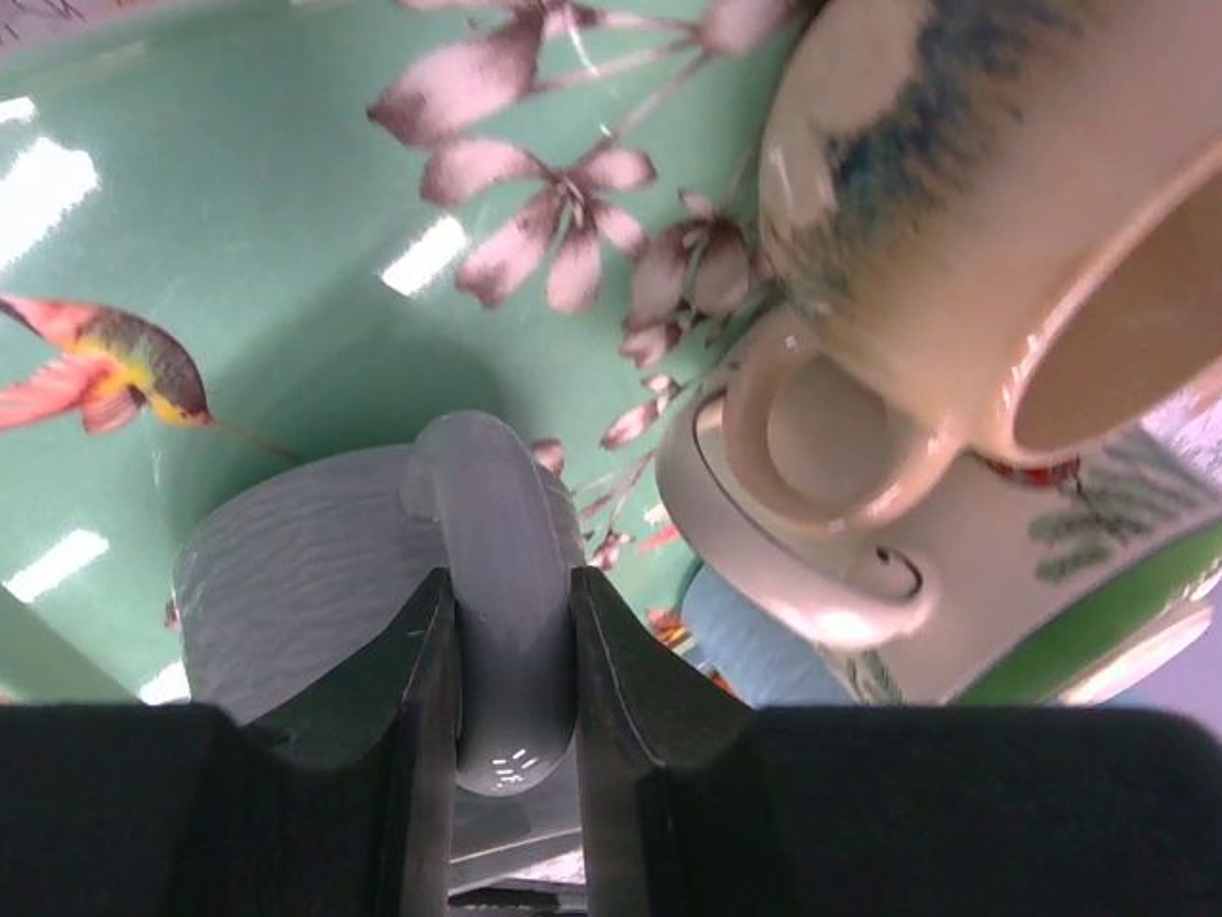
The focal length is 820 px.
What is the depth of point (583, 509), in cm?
27.0
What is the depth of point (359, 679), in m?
0.089
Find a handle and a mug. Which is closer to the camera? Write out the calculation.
Handle: pixel (478, 488), depth ≈ 12.9 cm
Mug: pixel (972, 602), depth ≈ 18.2 cm
Comparison: 12.9 < 18.2
Answer: handle
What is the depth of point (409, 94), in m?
0.152
